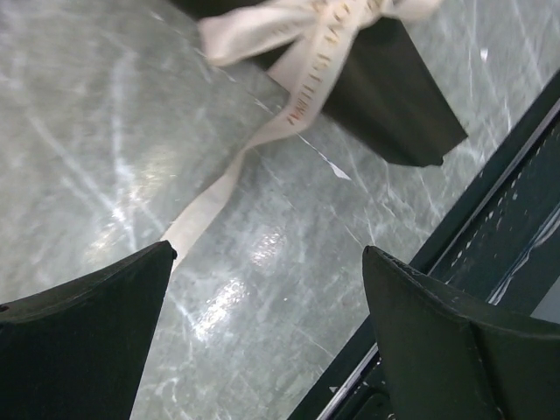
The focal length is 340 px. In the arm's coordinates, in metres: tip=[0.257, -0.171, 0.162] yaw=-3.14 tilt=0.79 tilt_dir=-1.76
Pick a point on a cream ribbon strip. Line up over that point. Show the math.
Cream ribbon strip: at (324, 26)
Going straight down, the gripper lands at: (241, 212)
Offset right in the image ≈ 0.046 m
Offset up in the image ≈ 0.127 m
Image right, in the arm's axes = (cos(yaw), sin(yaw)) = (cos(-3.14), sin(-3.14)) = (-1.000, -0.002)
Image up, in the arm's axes = (-sin(yaw), cos(yaw)) = (0.002, -1.000)
Move = offset right × image right + offset up × image up = 0.046 × (-1.000, -0.002) + 0.127 × (0.002, -1.000) = (-0.046, -0.127) m
New position = tip + move = (0.257, -0.171) + (-0.046, -0.127) = (0.211, -0.298) m
Length of the move = √((-0.046)² + (-0.127)²) = 0.135 m
Lined up to begin with (within 0.02 m)? 0.135 ≥ 0.02, so no
